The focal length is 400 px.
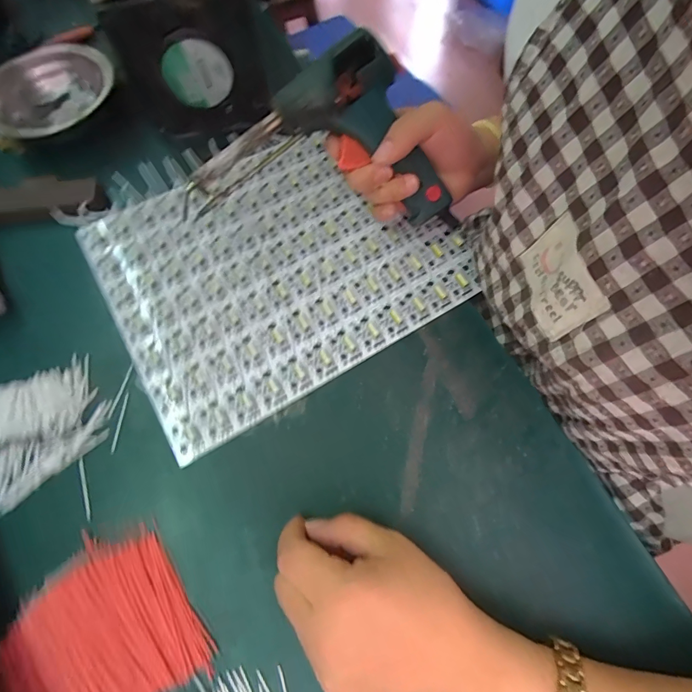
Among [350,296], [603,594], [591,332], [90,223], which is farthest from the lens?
[90,223]

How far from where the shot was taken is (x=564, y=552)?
259mm

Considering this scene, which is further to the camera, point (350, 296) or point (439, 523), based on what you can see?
point (350, 296)

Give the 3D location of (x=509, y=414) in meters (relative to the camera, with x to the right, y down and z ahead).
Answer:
(0.120, 0.050, 0.295)

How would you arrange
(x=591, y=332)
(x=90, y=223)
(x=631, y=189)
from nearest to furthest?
(x=631, y=189)
(x=591, y=332)
(x=90, y=223)

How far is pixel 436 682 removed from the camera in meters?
0.199

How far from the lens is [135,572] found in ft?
0.808

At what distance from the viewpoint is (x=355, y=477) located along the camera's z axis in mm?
283

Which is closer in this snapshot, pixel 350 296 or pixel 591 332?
pixel 591 332

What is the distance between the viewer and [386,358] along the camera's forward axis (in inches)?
12.46

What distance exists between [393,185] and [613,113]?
0.153m

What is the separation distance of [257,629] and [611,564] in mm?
225

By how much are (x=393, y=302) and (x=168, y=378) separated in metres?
0.188

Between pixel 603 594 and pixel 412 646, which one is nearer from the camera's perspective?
pixel 412 646

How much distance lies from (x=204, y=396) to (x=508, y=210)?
9.62 inches

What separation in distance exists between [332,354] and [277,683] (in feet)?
0.682

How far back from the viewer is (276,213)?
37.7 centimetres

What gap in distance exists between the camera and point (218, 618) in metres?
0.245

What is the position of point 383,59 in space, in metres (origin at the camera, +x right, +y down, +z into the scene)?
(0.027, -0.204, 0.287)

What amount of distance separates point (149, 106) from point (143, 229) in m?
0.140

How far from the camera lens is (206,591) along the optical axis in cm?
25.1

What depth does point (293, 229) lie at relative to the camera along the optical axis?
0.368m

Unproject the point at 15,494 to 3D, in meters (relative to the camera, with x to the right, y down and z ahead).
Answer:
(-0.222, 0.099, 0.270)
